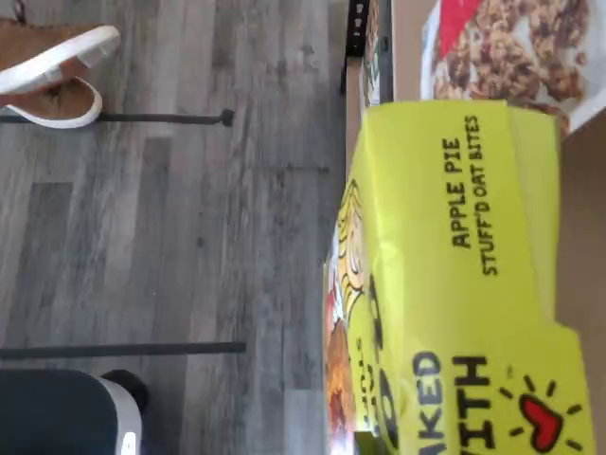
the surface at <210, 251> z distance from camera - 107 centimetres
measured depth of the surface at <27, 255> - 107 centimetres
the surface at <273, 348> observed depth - 100 centimetres
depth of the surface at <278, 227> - 108 centimetres
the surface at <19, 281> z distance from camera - 105 centimetres
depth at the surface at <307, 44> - 123 centimetres
